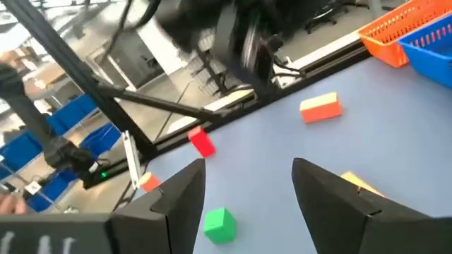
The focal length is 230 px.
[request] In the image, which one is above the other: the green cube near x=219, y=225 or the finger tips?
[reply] The finger tips.
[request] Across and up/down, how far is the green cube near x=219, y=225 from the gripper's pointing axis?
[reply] 1.9cm left, then 15.3cm down.
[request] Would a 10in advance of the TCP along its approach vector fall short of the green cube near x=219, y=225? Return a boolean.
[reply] False
